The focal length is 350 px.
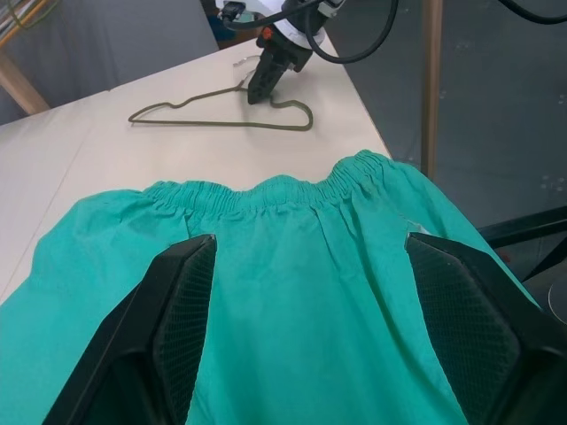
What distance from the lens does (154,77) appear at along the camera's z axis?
1.908 feet

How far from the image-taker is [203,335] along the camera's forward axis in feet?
0.291

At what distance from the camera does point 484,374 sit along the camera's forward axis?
0.067 m

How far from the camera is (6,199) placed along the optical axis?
45.7 centimetres

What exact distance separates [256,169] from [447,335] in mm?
291

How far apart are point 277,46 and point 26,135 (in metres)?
0.480

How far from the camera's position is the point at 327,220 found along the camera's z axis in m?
0.261

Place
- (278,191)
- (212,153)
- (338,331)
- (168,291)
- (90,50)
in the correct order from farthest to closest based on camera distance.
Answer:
(90,50)
(212,153)
(278,191)
(338,331)
(168,291)

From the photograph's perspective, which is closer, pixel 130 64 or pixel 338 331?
pixel 338 331

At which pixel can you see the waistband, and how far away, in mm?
(283,190), 284 mm

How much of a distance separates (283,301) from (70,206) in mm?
314

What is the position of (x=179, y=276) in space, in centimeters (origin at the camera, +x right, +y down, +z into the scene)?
(-2.2, 1.4, 7.5)

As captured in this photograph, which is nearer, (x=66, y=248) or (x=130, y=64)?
(x=66, y=248)

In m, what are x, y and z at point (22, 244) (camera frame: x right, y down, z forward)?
(-0.289, 0.034, 0.380)

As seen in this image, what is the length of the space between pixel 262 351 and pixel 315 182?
161 millimetres

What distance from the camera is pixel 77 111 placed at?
22.99 inches

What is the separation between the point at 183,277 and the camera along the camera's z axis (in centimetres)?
7.6

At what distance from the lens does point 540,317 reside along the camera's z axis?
61 millimetres
